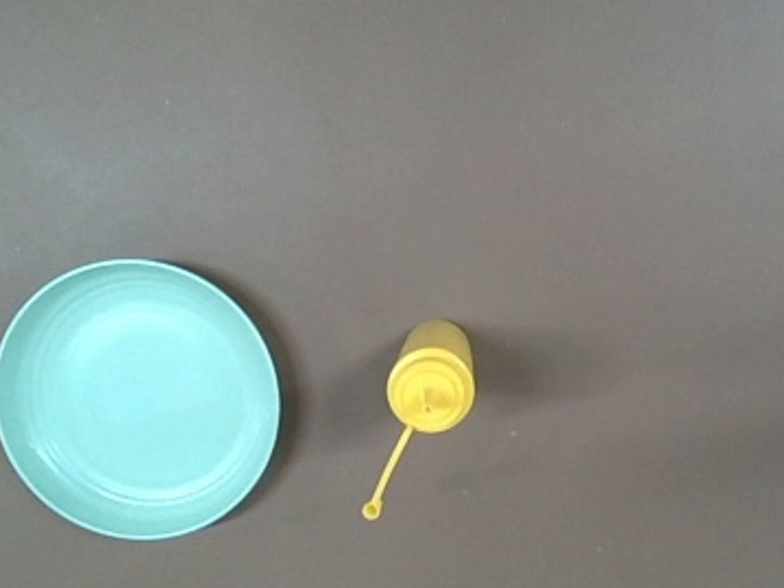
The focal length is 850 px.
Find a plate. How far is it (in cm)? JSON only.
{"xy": [136, 382], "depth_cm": 59.7}
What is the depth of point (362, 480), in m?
0.615
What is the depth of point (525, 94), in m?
0.579
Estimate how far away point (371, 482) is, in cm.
61.5
